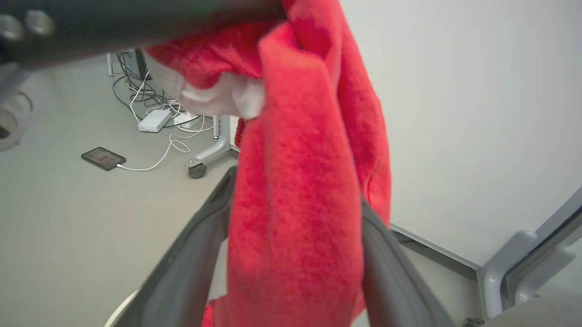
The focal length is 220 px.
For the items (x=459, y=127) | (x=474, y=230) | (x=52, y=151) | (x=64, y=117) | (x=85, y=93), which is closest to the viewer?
(x=459, y=127)

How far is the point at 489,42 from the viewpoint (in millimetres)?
400

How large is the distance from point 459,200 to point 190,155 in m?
0.950

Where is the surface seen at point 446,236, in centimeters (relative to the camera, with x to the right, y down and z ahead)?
(43.8, 20.5, 60.3)

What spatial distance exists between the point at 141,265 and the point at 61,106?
4.005 feet

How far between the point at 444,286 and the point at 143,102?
164.4 centimetres

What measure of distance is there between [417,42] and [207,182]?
2.493 feet

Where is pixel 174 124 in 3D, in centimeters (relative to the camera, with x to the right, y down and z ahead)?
(-58.8, -19.6, 113.9)

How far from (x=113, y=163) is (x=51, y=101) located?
82.6cm

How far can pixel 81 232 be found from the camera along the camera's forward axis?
0.591 meters

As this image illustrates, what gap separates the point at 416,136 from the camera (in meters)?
0.540

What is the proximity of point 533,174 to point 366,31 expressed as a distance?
479 millimetres

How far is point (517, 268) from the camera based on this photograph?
1.756ft

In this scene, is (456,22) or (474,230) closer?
(456,22)

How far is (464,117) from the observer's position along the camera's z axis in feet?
1.545

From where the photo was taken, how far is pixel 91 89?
138.4 centimetres

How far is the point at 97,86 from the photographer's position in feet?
4.655

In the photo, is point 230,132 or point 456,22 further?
point 230,132

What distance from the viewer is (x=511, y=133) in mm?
438

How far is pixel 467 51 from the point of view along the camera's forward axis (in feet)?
1.388

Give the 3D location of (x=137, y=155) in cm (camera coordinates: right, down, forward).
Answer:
(-61.7, -2.9, 90.0)

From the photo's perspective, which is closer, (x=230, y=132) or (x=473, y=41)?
(x=473, y=41)

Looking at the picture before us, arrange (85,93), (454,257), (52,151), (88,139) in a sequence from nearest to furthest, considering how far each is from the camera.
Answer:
(454,257) < (52,151) < (88,139) < (85,93)
